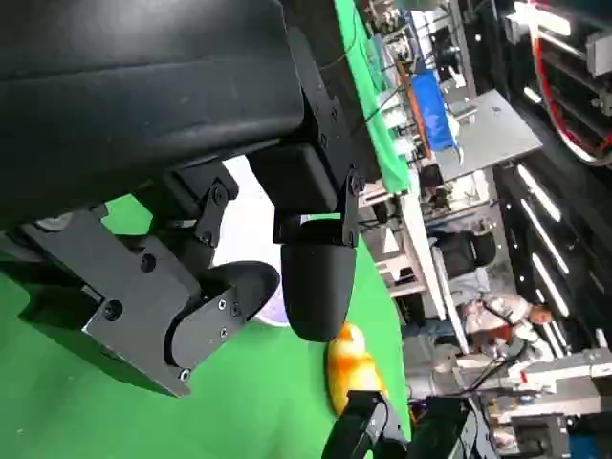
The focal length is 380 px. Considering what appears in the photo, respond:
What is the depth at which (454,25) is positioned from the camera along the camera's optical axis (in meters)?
5.827

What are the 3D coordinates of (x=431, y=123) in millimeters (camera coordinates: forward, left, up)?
(1134, -364, 325)

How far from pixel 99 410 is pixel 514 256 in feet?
20.907

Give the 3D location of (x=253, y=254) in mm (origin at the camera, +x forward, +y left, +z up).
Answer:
(328, 50, -21)

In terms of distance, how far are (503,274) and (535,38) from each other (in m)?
3.590

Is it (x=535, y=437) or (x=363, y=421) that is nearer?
(x=363, y=421)

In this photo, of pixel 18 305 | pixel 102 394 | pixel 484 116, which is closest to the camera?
pixel 18 305

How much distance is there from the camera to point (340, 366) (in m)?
0.382

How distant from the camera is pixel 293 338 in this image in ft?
1.159

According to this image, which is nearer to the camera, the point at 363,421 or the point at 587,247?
the point at 363,421

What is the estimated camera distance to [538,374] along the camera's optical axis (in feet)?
7.690

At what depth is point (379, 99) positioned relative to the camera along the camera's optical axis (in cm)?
104.1

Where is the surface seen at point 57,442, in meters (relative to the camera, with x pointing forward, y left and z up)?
(0.146, 0.099, -0.083)

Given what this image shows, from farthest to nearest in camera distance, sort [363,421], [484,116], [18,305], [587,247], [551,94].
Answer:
[551,94]
[587,247]
[484,116]
[363,421]
[18,305]

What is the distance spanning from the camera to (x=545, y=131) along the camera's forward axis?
18.746ft

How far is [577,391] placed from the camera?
4429mm

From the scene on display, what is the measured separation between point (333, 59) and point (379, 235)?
1.826 metres

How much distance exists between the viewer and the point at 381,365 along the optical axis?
593 mm

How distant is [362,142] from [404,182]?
17.7 centimetres

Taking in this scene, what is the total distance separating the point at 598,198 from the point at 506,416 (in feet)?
10.454

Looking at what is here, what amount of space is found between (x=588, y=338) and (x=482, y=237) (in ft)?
10.359

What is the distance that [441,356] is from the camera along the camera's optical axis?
282.8cm
